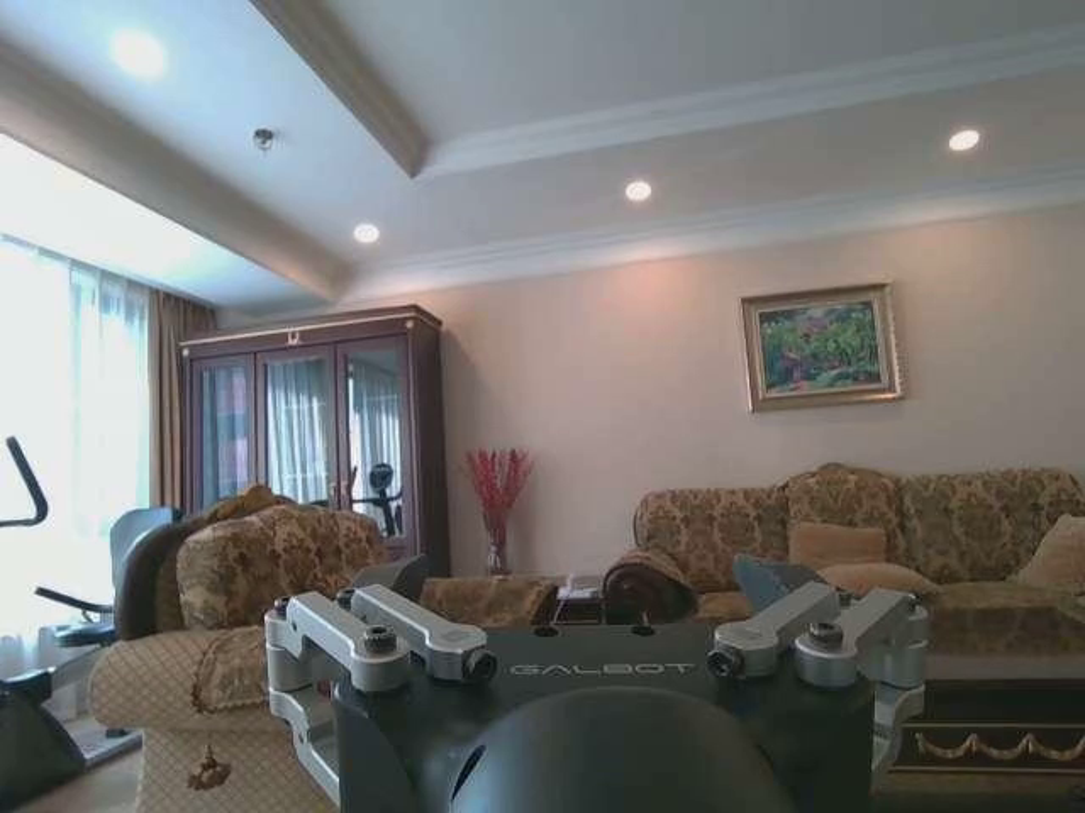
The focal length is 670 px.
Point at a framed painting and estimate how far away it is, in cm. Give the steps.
Position in the image: (823, 348)
Endpoints: (746, 354), (895, 340)
Size in the image = sqrt((895 - 746)^2 + (354 - 340)^2) = 150 px
Physical size ≈ 76.7 cm
Depth = focal length * physical size / size in the image = 670 * 76.7 / 150 = 342.6 cm
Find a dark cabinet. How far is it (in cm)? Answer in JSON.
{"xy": [317, 437], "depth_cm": 377.7}
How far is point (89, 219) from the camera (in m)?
2.94
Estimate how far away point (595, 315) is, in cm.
390.8
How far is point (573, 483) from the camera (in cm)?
381.2
